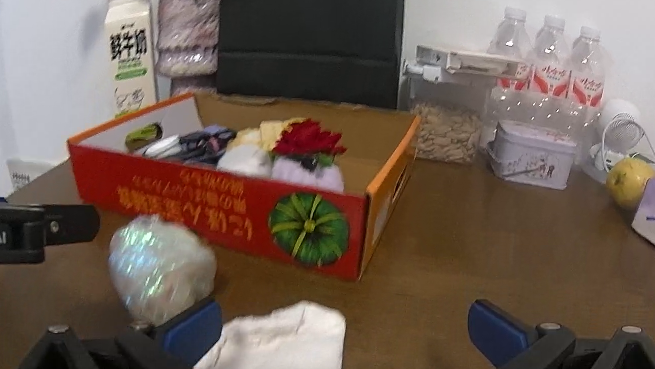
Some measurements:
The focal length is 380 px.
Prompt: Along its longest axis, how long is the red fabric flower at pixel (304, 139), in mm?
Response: 50

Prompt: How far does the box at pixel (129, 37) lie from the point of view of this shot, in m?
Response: 0.441

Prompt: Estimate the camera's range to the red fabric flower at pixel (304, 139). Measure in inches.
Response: 11.8

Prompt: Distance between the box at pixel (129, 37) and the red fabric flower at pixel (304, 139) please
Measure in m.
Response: 0.371

